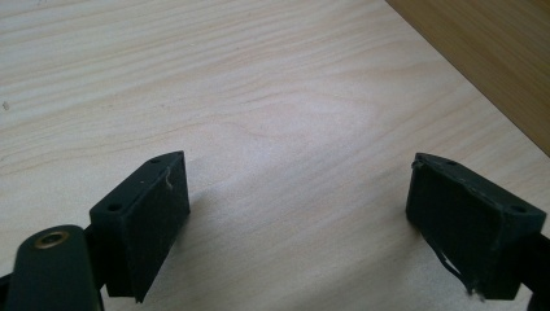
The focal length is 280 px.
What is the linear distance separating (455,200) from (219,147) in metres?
0.082

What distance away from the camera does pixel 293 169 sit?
109 mm

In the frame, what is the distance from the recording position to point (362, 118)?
120mm

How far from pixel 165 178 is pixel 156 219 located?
0.44 inches

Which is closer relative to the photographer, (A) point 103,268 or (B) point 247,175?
(A) point 103,268

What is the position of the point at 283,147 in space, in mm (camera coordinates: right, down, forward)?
(3, -3, 114)

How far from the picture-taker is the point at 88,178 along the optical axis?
10.8 centimetres

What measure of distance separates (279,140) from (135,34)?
10.0cm

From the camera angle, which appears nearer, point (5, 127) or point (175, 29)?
point (5, 127)

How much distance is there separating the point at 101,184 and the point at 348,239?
94 mm

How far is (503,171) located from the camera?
0.108 m

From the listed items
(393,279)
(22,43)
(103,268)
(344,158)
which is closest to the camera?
(103,268)

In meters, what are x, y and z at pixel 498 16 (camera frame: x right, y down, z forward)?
(0.087, -0.054, 0.108)

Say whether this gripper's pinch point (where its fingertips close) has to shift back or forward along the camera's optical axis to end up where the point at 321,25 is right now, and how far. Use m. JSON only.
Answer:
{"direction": "forward", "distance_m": 0.036}

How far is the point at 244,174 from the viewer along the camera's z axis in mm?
109

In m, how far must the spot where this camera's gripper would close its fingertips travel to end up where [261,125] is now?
0.026

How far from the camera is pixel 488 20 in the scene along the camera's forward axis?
0.112 meters

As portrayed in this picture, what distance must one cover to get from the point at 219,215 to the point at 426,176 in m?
0.068

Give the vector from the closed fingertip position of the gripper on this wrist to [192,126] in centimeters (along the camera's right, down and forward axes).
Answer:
(-4.4, -2.0, 0.6)

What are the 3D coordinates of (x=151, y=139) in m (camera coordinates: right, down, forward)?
(-0.051, -0.007, 0.116)

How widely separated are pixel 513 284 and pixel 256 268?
0.067 m

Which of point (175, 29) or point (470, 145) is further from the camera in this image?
point (175, 29)

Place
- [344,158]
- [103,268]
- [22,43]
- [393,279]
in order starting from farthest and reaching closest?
[22,43] → [344,158] → [393,279] → [103,268]

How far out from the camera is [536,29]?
0.099 meters

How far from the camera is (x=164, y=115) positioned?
0.122 m

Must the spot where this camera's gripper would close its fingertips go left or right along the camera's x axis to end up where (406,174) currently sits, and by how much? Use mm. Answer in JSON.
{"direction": "right", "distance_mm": 41}

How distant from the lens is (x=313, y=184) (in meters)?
0.106
